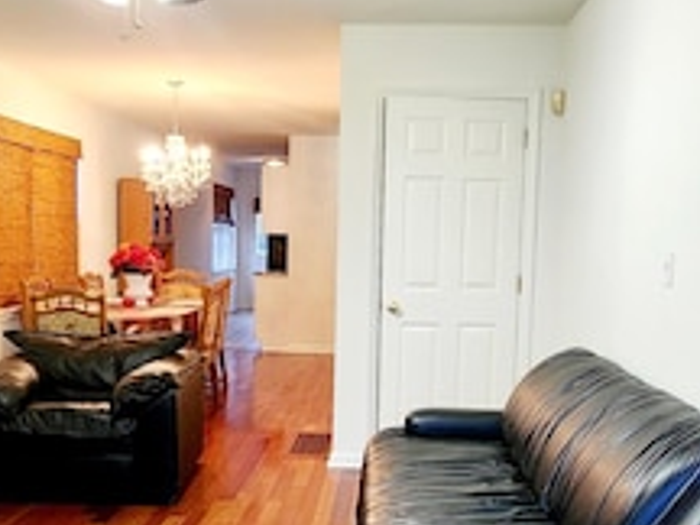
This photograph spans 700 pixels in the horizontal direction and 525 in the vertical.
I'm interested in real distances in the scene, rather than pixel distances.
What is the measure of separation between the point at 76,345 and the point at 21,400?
0.51 m

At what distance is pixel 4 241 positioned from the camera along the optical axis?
6.12 meters

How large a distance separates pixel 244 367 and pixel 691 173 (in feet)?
21.5

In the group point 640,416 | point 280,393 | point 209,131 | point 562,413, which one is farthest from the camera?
point 209,131

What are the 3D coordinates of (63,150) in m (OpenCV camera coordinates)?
(-2.30, -0.87, 7.06)

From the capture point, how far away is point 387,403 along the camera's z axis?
4.91 metres

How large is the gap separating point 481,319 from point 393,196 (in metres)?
0.84

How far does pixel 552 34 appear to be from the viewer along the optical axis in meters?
4.87

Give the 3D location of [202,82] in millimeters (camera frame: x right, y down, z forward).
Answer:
(-1091, -1299, 6559)

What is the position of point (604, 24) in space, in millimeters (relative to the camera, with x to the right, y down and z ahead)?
(1116, -1033, 3974)

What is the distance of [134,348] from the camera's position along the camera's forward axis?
4565mm

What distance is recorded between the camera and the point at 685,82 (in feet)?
9.29

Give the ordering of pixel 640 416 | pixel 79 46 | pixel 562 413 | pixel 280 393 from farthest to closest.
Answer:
pixel 280 393, pixel 79 46, pixel 562 413, pixel 640 416

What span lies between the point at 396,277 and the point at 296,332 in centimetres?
514

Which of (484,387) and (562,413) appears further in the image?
(484,387)

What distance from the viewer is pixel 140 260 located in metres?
6.32

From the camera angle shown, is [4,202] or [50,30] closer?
[50,30]

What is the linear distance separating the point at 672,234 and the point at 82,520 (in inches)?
111

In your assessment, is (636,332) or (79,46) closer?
(636,332)

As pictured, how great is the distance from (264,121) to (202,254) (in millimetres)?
4165

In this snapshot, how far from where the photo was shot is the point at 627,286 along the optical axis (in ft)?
11.2

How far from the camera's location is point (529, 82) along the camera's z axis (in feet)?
16.0

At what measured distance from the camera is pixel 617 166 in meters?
3.63
